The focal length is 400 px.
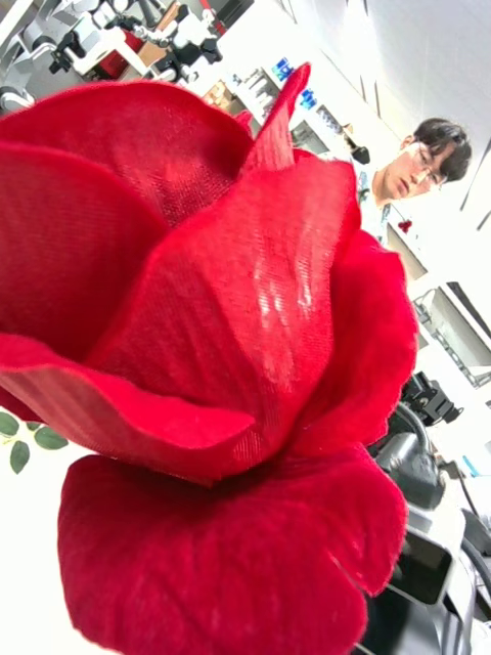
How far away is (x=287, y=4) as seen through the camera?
537.6 centimetres

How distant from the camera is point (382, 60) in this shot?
14.420 feet

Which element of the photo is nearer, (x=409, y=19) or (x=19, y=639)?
(x=19, y=639)

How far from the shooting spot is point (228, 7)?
17.118ft

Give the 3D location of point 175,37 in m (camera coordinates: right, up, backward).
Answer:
(-0.539, 2.310, -3.152)

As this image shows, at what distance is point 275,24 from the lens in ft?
17.144

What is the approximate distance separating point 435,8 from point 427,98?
0.991 meters

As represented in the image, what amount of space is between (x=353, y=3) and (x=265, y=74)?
144.7cm

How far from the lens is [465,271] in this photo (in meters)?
4.814

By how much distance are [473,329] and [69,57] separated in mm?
4713

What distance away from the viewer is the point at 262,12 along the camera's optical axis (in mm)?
5232

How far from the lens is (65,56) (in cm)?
207.9

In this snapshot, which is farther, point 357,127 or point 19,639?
point 357,127

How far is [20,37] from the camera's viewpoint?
6.953 ft

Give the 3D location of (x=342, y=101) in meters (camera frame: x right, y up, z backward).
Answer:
(1.291, 2.955, -5.196)

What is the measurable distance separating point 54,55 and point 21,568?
2470 mm

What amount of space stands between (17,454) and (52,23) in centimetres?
242.6

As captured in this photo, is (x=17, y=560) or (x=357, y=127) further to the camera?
(x=357, y=127)

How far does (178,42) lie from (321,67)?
281.6 centimetres

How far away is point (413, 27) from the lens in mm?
3582

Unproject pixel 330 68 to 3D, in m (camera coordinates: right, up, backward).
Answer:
(1.146, 3.401, -5.195)

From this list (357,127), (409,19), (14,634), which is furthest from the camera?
(357,127)

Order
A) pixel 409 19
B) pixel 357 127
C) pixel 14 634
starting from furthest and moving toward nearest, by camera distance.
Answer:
pixel 357 127
pixel 409 19
pixel 14 634
